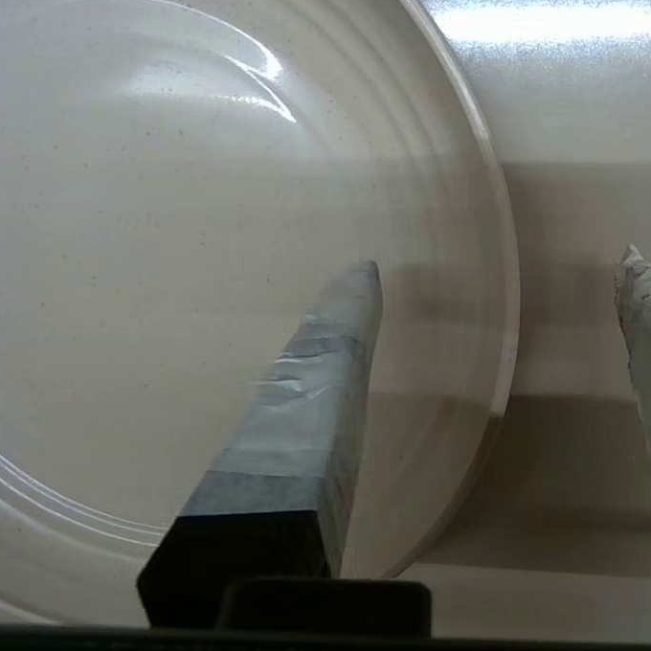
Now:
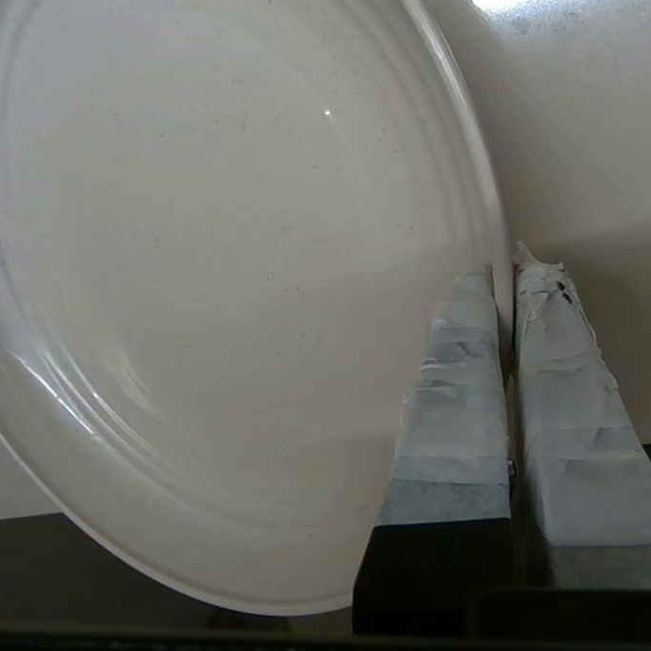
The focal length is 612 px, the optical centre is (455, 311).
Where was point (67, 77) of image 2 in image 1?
[24, 240]
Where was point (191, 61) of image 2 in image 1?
[184, 278]
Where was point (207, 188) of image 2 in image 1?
[166, 395]
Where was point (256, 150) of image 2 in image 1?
[234, 380]
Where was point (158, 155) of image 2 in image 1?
[116, 348]
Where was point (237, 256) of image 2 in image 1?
[183, 465]
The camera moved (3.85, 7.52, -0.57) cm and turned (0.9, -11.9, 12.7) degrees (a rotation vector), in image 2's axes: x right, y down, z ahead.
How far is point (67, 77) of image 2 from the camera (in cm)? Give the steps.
Match in image 1: (24, 240)
Lens distortion: too large to triangulate
Depth ≈ 18.0 cm
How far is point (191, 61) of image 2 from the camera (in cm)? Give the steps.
Match in image 1: (184, 278)
Lens distortion: small
Corrected for the turn = (184, 278) rotated by (-0.9, 11.9, -12.7) degrees = (325, 332)
Shift in y = 332 - 61 = 271 px
Pixels from centre = 332 - 311 = 21 px
Depth = (focal length * move down - pixels from centre * move ahead) / shift = (612 * 7.52 - 21 * (-0.57)) / 271 = (4602.24 - (-11.97)) / 271 = 4614.21 / 271 = 17.0 cm
